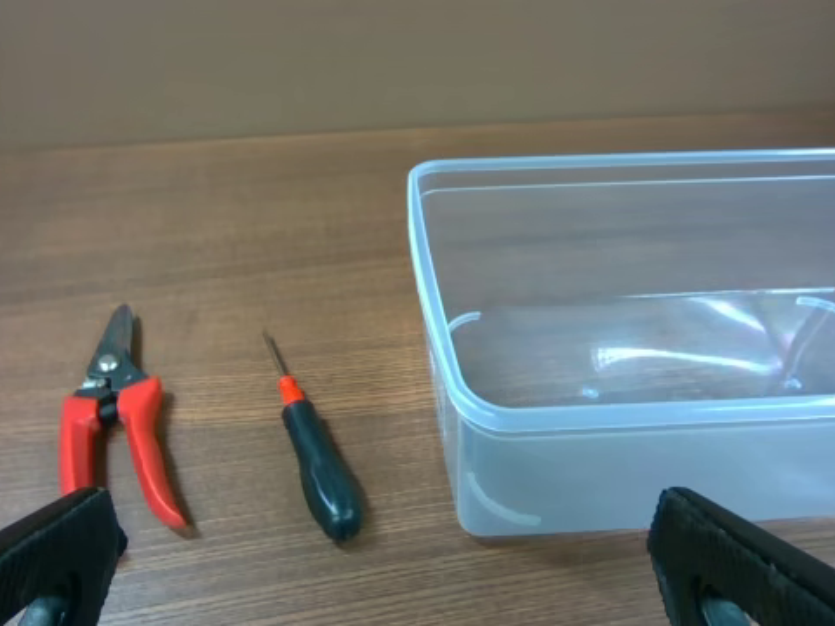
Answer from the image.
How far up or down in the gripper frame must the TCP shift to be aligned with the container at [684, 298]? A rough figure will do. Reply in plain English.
The TCP, moving up or down in the gripper's frame to center on the container at [684, 298], needs to go 0.08 m down.
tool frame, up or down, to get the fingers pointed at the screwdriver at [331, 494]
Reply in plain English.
In the gripper's frame, the vertical direction toward the screwdriver at [331, 494] is down.
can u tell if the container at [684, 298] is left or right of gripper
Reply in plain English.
With respect to the fingers, the container is located on the right.
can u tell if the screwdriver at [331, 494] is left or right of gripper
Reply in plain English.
With respect to the fingers, the screwdriver is located on the left.
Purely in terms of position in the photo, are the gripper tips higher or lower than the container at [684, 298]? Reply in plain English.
In the photo, the gripper tips appear lower than the container at [684, 298].
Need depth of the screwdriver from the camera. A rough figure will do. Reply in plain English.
The picture puts the screwdriver at a depth of 0.25 m.
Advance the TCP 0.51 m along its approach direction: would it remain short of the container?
No.
